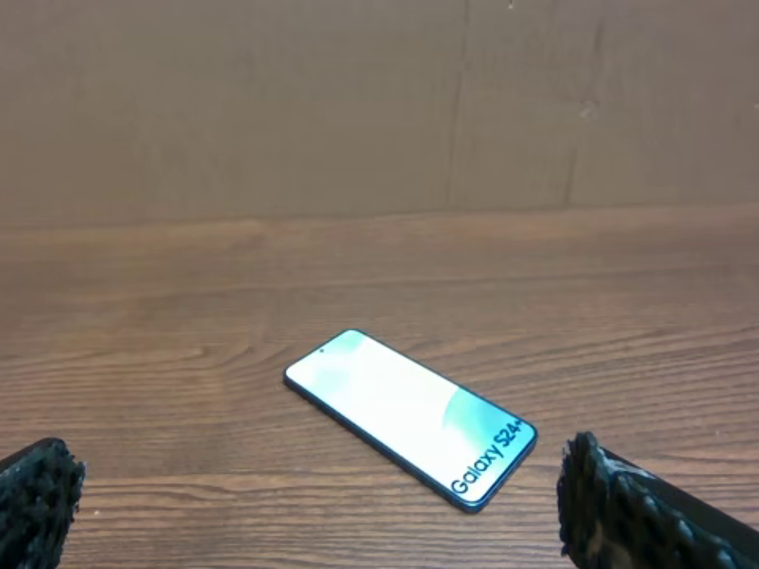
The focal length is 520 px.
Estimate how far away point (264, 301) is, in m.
0.458
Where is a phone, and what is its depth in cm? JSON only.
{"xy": [438, 429], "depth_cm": 31.0}
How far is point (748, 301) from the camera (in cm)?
43.2
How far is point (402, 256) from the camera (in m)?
0.521
